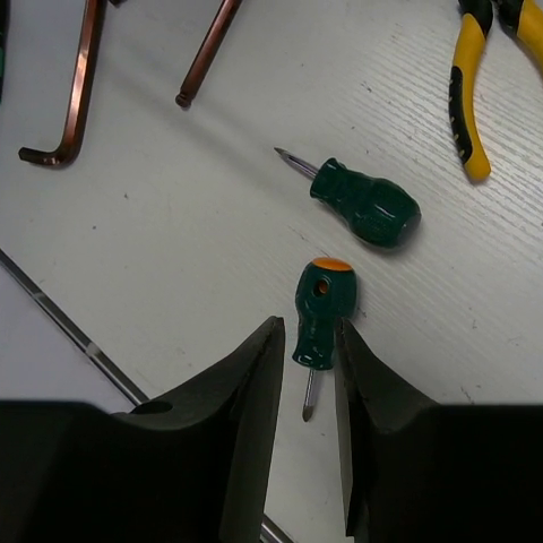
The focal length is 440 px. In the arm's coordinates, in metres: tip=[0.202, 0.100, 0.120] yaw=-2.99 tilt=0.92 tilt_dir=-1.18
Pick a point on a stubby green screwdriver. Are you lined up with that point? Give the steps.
Stubby green screwdriver: at (325, 307)
Spot straight below the gripper: (372, 307)
Error right in the image ≈ -0.019 m
Error up in the image ≈ 0.001 m
Image right, in the arm's axes = (cos(yaw), sin(yaw)) = (cos(-2.99), sin(-2.99)) = (-0.989, -0.151)
Image up, in the arm's axes = (-sin(yaw), cos(yaw)) = (0.151, -0.989)
Move = error right * image right + error up * image up = -0.019 * (-0.989, -0.151) + 0.001 * (0.151, -0.989) = (0.019, 0.002) m
Goal = tip + move = (0.202, 0.100) + (0.019, 0.002) = (0.221, 0.102) m
Distance to move = sqrt(0.019^2 + 0.002^2) = 0.019 m
Lined up (within 0.02 m)? 0.019 < 0.02, so yes
